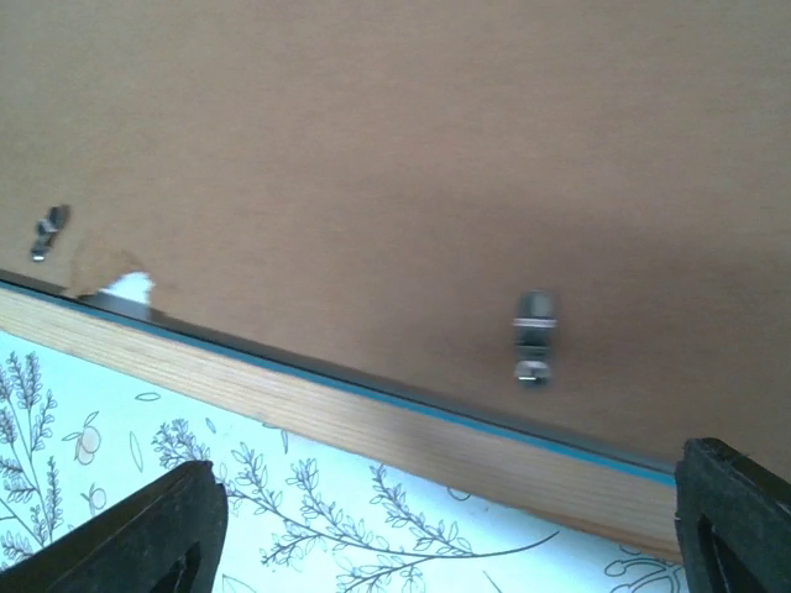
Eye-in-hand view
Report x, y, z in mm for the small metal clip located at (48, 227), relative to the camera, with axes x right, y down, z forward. (-141, -28, 202)
